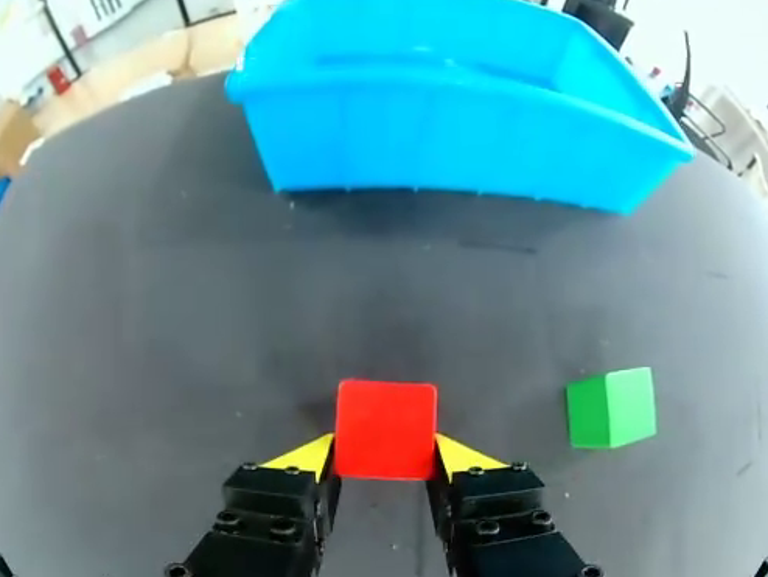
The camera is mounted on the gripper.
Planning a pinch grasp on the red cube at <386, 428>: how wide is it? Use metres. 0.032 metres wide.
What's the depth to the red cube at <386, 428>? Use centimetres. The red cube at <386, 428> sits about 9.8 centimetres away.
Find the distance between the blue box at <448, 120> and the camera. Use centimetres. About 11.4 centimetres from the camera.
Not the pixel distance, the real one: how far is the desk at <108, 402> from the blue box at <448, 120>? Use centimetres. Roughly 20.4 centimetres in a straight line.
